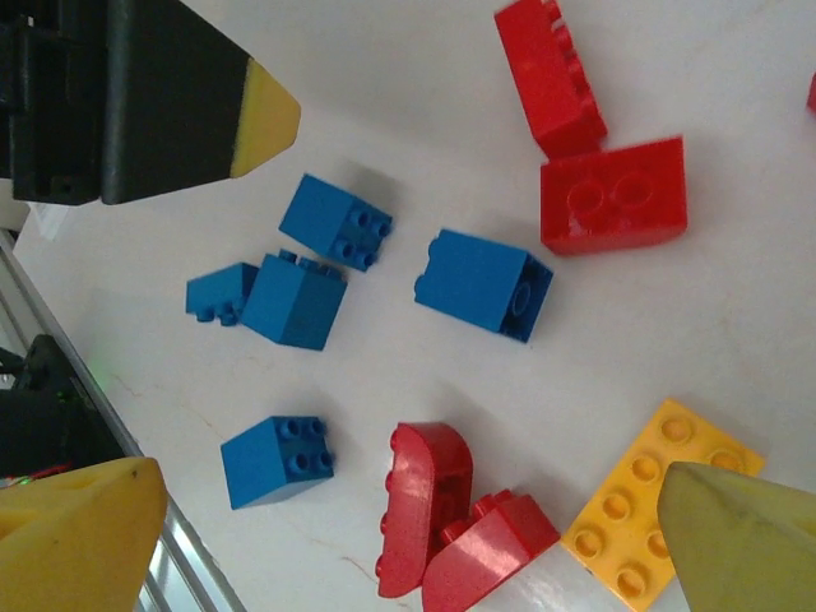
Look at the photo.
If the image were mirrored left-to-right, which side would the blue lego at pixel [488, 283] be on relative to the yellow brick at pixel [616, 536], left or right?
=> right
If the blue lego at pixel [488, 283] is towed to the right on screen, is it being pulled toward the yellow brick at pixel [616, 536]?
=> yes
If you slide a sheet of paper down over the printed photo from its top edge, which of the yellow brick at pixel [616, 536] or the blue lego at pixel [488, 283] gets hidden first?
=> the blue lego
